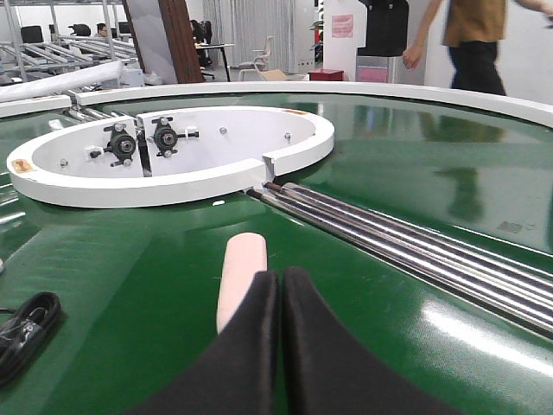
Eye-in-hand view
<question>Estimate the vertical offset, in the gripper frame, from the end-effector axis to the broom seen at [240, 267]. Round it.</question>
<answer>For the arm to point straight at the broom seen at [240, 267], its up/down shift in the gripper frame is 5 in down.</answer>
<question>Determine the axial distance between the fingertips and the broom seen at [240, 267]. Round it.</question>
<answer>The remaining forward travel before the fingers are even with the broom seen at [240, 267] is 8 in.</answer>
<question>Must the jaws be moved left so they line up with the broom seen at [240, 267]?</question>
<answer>Yes.</answer>
